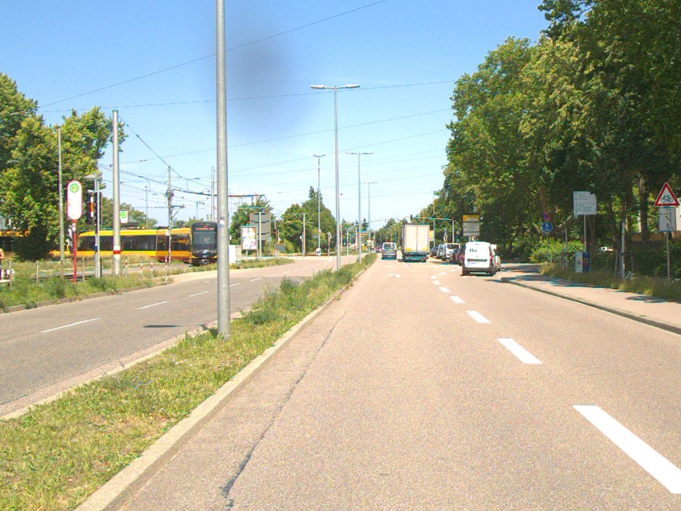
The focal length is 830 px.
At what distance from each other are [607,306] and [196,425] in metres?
15.8

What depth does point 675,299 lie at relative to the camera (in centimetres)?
2245

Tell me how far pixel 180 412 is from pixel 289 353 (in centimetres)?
489

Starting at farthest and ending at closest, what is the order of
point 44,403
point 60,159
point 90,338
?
point 60,159
point 90,338
point 44,403

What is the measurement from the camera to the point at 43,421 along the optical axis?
23.2ft

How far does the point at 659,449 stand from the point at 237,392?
4.12 metres

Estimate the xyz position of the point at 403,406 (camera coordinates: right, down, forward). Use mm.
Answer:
(619, 1406, 8084)

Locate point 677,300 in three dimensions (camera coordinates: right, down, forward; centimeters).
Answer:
(930, 118, 2222)

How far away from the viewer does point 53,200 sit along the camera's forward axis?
233 ft

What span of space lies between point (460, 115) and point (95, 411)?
66.0 m

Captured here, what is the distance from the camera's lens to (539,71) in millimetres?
53874

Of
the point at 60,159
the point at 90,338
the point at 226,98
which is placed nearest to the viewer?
the point at 226,98

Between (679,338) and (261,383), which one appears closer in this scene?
(261,383)

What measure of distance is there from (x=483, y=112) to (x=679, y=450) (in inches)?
2726

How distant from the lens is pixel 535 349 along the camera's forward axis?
12623 millimetres

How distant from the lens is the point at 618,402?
838 centimetres

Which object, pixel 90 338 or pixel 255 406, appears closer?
pixel 255 406

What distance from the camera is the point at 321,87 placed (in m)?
39.2

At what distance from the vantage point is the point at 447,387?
9080 mm

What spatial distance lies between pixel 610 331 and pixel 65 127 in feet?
208

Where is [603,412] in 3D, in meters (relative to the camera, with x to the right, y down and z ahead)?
(2.51, 1.43, 7.72)

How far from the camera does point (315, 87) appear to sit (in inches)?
1542

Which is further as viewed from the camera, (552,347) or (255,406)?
(552,347)
